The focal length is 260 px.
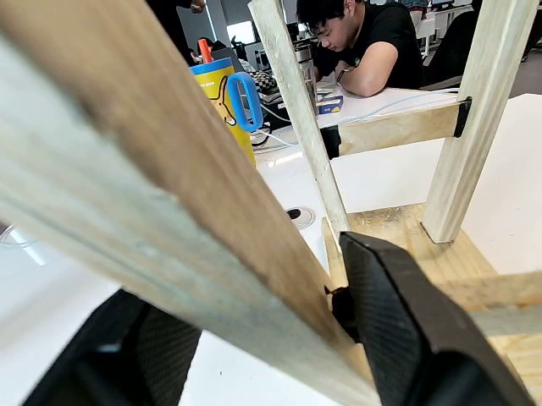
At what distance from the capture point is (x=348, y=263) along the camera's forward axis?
0.082 m

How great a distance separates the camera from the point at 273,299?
6.6 centimetres

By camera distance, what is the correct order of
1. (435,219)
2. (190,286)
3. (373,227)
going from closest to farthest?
(190,286)
(435,219)
(373,227)

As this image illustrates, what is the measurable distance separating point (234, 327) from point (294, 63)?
16.5 centimetres

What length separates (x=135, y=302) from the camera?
60 millimetres

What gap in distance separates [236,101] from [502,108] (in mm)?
373

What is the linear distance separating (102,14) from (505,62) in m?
0.218

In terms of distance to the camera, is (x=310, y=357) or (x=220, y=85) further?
(x=220, y=85)

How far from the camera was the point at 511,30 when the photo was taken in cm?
14.8

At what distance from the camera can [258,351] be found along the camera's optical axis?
3.03 inches

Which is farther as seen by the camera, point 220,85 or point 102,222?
point 220,85

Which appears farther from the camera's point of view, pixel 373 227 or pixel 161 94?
pixel 373 227

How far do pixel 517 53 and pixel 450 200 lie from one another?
0.103 m

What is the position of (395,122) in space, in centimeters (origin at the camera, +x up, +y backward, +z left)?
(7.6, -19.5, -9.1)

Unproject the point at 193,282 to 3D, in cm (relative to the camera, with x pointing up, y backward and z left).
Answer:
(-1.5, -6.2, 2.0)

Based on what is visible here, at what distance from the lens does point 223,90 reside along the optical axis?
44.6 cm

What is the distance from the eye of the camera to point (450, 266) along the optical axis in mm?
229

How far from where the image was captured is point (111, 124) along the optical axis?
0.043m

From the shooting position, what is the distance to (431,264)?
8.90 inches

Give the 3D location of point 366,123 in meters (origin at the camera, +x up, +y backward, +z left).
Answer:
(0.075, -0.194, -0.068)

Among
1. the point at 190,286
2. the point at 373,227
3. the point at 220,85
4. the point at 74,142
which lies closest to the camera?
the point at 74,142

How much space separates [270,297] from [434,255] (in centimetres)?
21.5

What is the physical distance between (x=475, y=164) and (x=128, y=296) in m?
0.245
